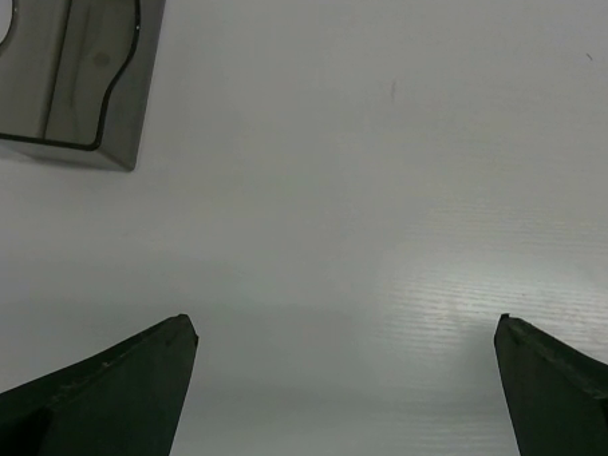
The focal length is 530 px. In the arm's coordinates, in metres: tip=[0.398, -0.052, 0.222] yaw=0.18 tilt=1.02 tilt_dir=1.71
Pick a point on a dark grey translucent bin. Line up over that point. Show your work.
Dark grey translucent bin: at (59, 92)
Where the gripper would land: (334, 335)
Offset right in the picture ≈ -0.189 m
Offset up in the picture ≈ 0.167 m
Picture right, in the arm's axes = (cos(yaw), sin(yaw)) = (cos(0.18), sin(0.18)) = (0.984, 0.179)
Picture up, in the arm's axes = (-sin(yaw), cos(yaw)) = (-0.179, 0.984)
Move = offset right × picture right + offset up × picture up = -0.189 × (0.984, 0.179) + 0.167 × (-0.179, 0.984) = (-0.216, 0.130) m
New position = tip + move = (0.398, -0.052) + (-0.216, 0.130) = (0.182, 0.078) m
Length of the move = √((-0.216)² + 0.130²) = 0.252 m
Already lined up (within 0.02 m)? 0.252 ≥ 0.02, so no
